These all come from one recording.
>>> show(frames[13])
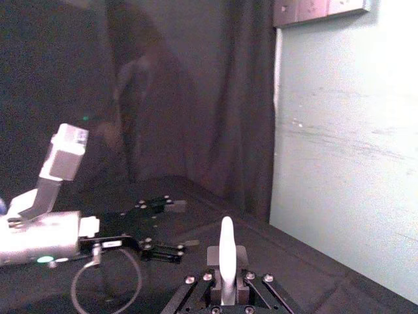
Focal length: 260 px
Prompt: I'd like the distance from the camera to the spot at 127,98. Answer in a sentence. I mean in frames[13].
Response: I'd estimate 73.1 centimetres.

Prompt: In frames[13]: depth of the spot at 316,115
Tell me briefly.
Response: Approximately 76.9 centimetres.

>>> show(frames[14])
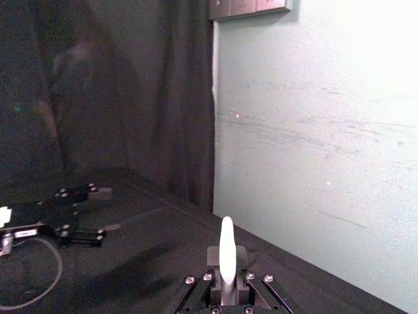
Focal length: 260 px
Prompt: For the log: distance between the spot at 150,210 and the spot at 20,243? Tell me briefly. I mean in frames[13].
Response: Close to 16.0 centimetres.

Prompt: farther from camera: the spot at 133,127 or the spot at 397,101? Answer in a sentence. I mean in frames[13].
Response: The spot at 133,127 is the more distant one.

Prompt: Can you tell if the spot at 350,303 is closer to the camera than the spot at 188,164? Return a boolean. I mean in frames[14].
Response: True

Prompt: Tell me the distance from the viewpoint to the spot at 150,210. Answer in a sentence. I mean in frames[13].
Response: It's 38.4 centimetres away.

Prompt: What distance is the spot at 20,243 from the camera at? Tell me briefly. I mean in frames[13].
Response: Estimated at 29.2 centimetres.

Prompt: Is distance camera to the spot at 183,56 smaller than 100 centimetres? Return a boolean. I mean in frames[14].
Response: True

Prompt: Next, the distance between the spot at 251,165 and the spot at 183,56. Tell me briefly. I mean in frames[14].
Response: Straight line: 42.0 centimetres.

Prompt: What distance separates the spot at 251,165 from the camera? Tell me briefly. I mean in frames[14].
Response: 86.8 centimetres, roughly.

